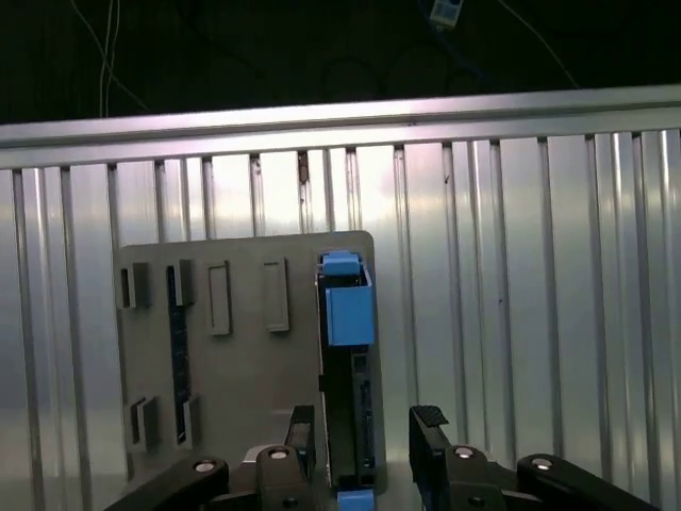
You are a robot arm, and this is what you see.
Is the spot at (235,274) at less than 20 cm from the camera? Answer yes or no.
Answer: No.
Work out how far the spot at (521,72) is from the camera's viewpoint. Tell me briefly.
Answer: 117.6 cm.
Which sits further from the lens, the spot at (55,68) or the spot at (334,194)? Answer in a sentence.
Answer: The spot at (55,68) is further away.
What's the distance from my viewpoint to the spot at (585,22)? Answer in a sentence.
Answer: It's about 117.9 cm away.
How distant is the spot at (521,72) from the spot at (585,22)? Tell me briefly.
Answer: Around 23.3 cm.
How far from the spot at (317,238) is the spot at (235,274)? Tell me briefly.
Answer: About 7.2 cm.
